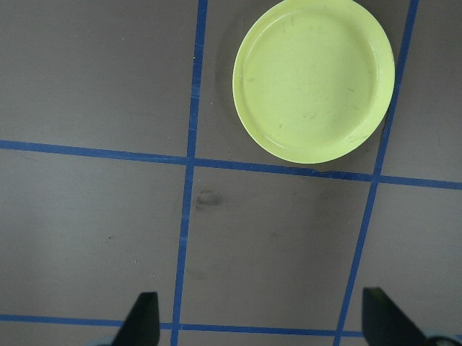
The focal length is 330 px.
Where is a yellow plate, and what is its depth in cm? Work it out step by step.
Location: (313, 76)
Opposite edges: (232, 81), (393, 81)
Apparent span = 393 - 232 = 161 px
Actual span ≈ 18.5 cm
Depth = focal length × actual span / apparent span = 330 × 18.5 / 161 = 37.9 cm
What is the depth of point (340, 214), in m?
0.440
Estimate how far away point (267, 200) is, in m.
0.427
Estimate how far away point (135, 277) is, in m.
0.442
